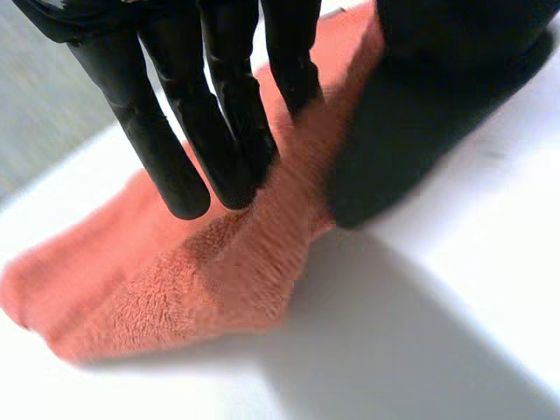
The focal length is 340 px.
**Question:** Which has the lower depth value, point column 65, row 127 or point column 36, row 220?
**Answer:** point column 36, row 220

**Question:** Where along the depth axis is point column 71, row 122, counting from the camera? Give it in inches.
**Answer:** 26.4

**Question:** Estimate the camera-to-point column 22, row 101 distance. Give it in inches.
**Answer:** 24.6

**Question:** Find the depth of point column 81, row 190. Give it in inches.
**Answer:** 22.6

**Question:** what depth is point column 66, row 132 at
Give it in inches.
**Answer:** 26.6

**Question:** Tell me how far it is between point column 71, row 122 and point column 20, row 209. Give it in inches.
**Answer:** 7.5

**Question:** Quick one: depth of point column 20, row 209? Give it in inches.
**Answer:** 23.9

